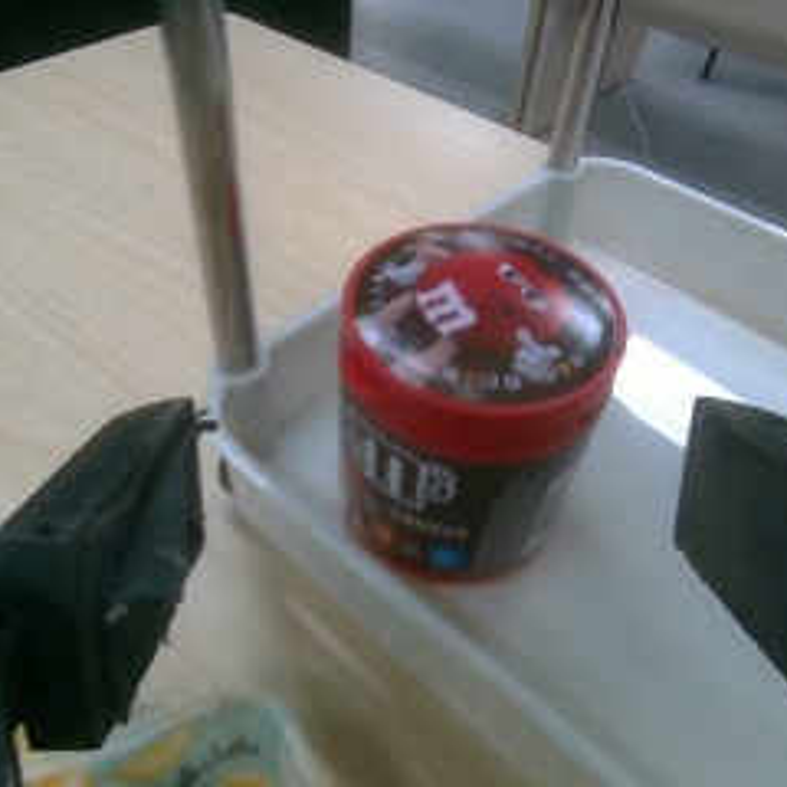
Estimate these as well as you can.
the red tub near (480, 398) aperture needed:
58 mm.
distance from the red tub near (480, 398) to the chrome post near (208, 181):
74 mm.
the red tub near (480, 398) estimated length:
90 mm.
